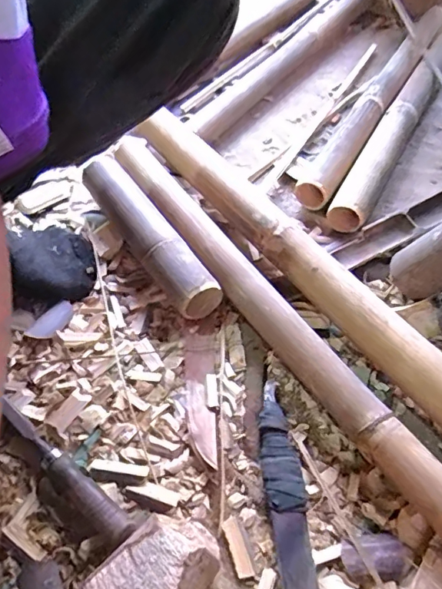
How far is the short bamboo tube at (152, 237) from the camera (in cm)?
60.2
